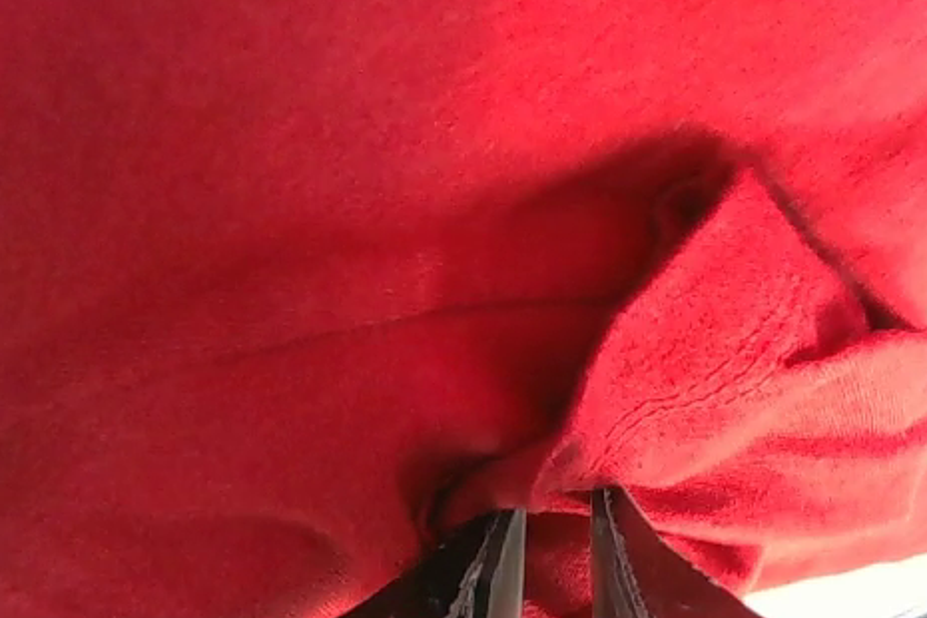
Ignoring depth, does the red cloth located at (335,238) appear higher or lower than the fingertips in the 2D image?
higher
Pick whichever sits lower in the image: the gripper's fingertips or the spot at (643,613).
the spot at (643,613)
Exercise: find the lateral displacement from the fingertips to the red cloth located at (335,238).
3 centimetres to the left
